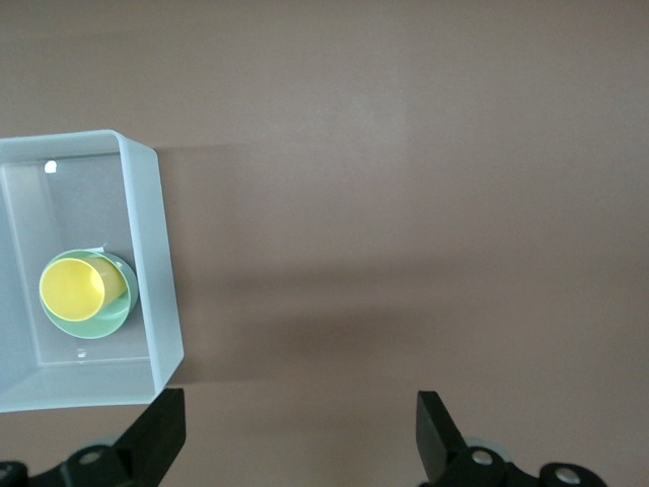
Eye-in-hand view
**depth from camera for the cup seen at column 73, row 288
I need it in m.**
0.471

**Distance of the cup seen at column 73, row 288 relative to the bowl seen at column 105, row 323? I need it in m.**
0.067

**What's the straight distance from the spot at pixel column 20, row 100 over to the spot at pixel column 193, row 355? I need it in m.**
0.413

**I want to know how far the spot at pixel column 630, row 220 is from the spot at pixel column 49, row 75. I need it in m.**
0.793

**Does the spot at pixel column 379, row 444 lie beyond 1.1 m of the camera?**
nope

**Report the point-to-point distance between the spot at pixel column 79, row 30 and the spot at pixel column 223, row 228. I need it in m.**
0.312

